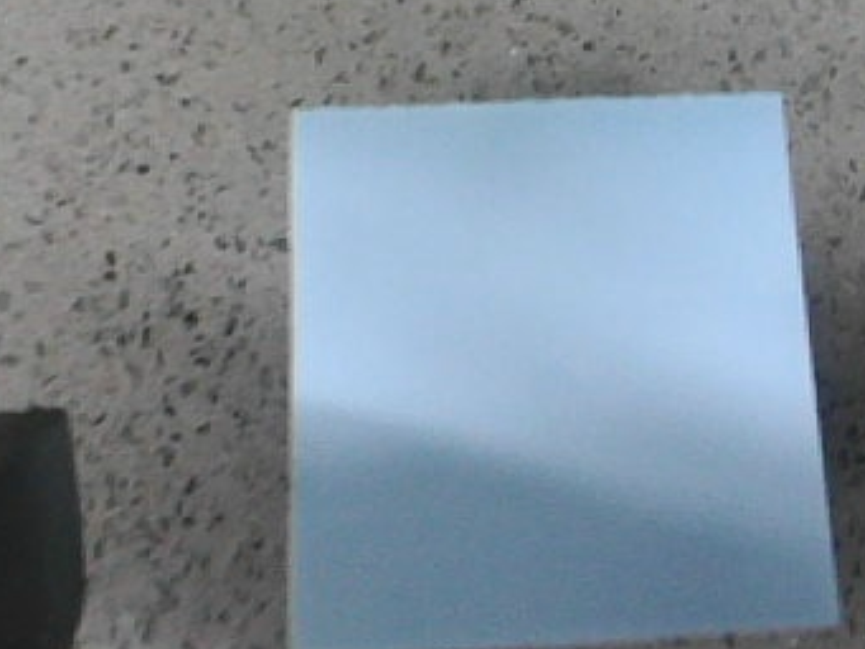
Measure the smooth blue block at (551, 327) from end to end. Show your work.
Physical size ~ 6.2 cm
Endpoints: (543, 101), (564, 643)
Apparent size = sqrt((564 - 543)**2 + (643 - 101)**2) = 542 px
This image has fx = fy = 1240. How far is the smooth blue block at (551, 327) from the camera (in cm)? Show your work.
Depth = focal length * physical size / apparent size = 1240 * 6.2 / 542 = 14.2 cm
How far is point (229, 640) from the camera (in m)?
0.191
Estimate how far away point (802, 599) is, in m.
0.138
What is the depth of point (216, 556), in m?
0.194
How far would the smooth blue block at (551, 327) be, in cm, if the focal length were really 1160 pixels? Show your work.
Depth = focal length * physical size / apparent size = 1160 * 6.2 / 542 = 13.3 cm
